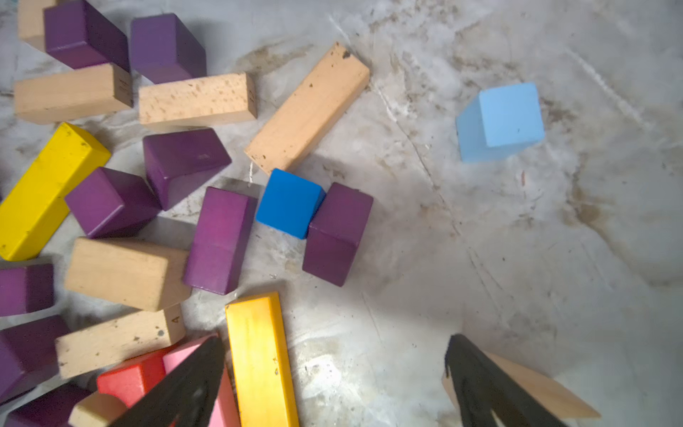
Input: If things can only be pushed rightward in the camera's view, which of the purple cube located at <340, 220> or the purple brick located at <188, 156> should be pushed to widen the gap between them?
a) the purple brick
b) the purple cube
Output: b
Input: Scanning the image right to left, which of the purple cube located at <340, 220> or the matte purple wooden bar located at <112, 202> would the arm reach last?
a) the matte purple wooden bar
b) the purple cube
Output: a
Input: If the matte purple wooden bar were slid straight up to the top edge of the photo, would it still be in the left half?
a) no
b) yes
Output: b
